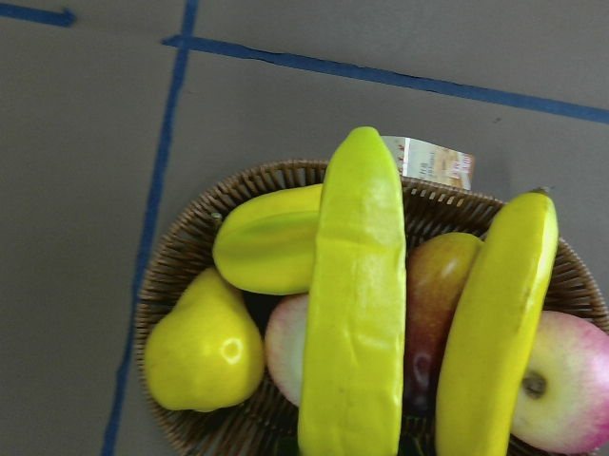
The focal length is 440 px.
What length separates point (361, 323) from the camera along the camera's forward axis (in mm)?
127

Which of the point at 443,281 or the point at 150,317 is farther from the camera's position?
the point at 150,317

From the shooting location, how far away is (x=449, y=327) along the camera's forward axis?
0.248 m

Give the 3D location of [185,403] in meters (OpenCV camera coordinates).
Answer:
(-0.072, 0.106, 0.263)

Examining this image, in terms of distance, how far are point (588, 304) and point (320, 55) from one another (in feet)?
0.847

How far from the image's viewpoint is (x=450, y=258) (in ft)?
0.850

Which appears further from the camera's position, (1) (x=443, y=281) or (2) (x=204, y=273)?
(2) (x=204, y=273)

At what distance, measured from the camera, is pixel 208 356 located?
25.4 cm

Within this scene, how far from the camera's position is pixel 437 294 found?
0.833ft

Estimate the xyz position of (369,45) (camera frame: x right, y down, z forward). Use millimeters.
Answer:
(49, -139, 337)

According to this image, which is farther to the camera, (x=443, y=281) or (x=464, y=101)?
(x=464, y=101)

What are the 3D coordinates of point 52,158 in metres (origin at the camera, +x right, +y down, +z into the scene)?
(-0.199, -0.054, 0.345)

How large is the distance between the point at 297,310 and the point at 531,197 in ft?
0.479

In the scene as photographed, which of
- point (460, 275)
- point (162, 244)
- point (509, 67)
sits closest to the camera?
point (460, 275)

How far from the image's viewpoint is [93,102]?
0.344 m

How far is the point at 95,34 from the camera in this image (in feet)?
1.132

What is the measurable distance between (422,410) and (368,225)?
0.541 ft

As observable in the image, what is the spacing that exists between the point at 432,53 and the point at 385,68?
3.7 centimetres

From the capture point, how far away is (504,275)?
22.6 cm

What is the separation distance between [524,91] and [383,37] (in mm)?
114

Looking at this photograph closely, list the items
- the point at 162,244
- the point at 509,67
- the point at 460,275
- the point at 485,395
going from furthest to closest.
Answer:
1. the point at 509,67
2. the point at 162,244
3. the point at 460,275
4. the point at 485,395

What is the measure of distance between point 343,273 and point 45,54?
0.340 metres

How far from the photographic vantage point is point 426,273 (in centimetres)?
26.3
